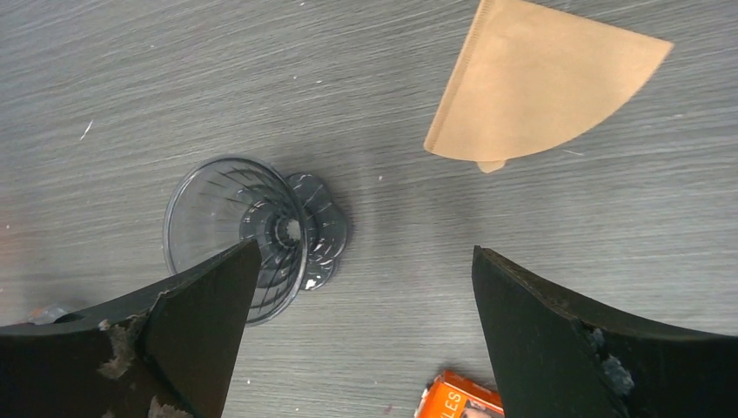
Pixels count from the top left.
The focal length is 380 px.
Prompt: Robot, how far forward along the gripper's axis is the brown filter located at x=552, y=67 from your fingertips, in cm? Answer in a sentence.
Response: Along where the gripper points, the separation between its tips and the brown filter located at x=552, y=67 is 14.5 centimetres.

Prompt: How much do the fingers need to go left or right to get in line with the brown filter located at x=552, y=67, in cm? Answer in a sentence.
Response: Compared with the fingertips, the brown filter located at x=552, y=67 sits off to the side by 12.0 centimetres right.

